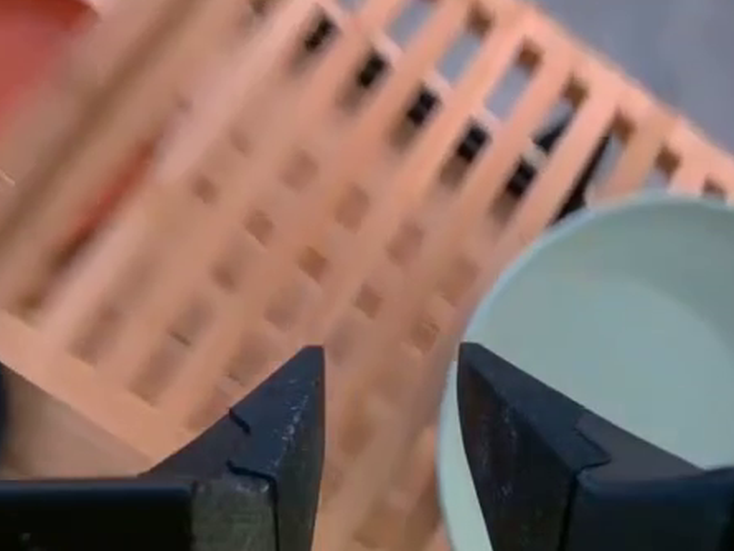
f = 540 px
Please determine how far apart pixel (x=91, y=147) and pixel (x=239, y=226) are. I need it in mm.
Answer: Just about 67 millimetres.
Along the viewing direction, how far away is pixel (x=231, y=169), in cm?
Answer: Looks like 21.7 centimetres.
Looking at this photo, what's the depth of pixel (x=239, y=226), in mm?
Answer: Its depth is about 215 millimetres.
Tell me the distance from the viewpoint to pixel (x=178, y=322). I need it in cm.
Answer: That's 20.9 centimetres.
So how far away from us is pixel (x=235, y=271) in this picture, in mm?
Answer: 215 millimetres.
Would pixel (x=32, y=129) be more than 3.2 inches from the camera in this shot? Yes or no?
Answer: yes
